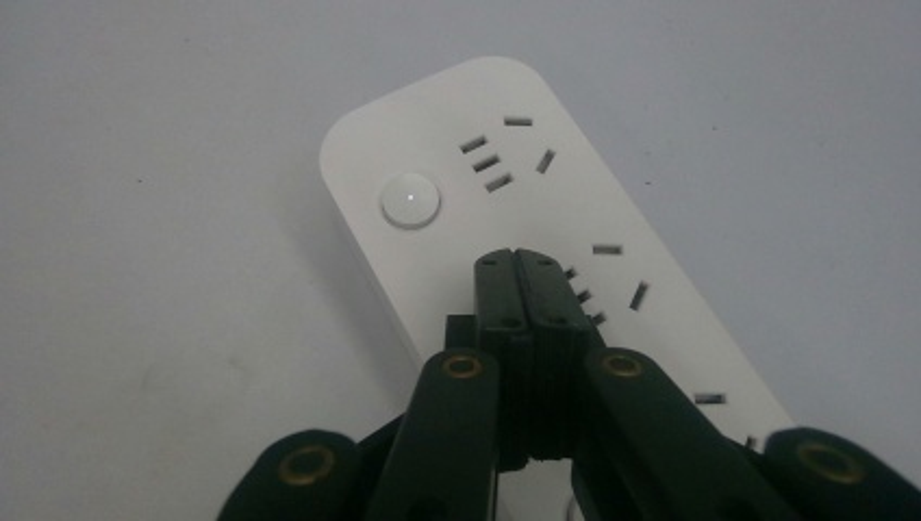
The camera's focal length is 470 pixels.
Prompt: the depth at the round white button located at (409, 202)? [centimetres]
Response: 11.7 cm

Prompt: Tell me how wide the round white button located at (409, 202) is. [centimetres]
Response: 1.4 cm

